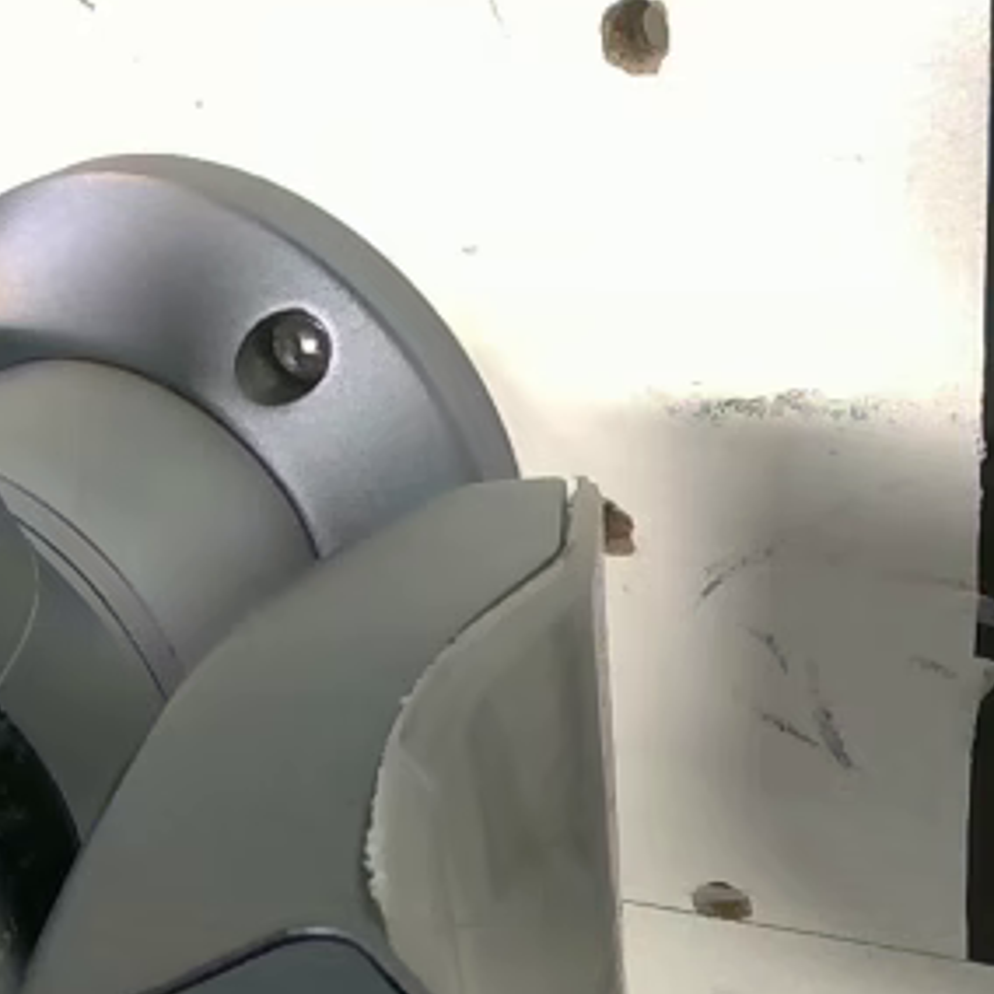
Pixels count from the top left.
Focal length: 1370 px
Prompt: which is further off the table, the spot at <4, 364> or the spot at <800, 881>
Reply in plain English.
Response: It's the spot at <4, 364>.

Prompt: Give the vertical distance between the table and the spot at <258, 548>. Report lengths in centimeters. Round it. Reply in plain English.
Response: Its height is 3 cm.

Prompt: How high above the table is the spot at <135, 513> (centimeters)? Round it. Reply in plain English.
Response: It's 4 cm up.

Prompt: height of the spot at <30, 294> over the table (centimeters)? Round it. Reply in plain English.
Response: Its height is 2 cm.

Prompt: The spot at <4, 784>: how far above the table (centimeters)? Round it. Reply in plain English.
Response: Its height is 9 cm.

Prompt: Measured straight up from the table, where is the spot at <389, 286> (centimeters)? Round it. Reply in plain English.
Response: It's 0 cm up.

